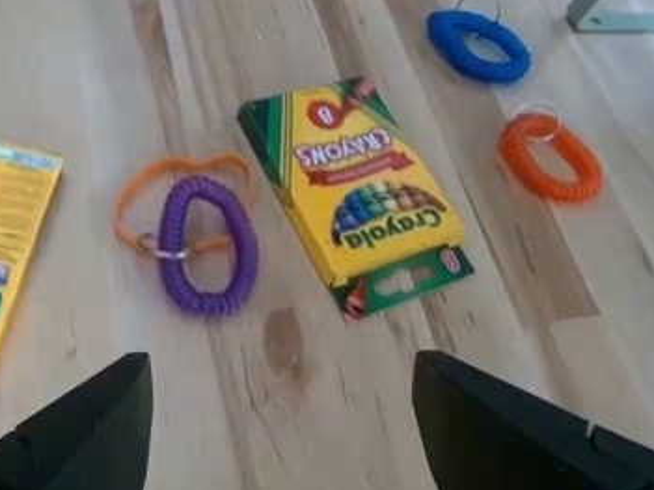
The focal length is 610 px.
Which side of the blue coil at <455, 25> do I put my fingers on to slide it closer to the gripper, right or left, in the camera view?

right

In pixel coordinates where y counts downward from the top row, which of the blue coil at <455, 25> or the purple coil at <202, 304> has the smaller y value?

the blue coil

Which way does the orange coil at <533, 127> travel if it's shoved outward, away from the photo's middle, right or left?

right

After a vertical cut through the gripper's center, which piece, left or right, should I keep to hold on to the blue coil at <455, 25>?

right

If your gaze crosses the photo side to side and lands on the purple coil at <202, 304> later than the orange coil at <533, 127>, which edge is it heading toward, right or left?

left

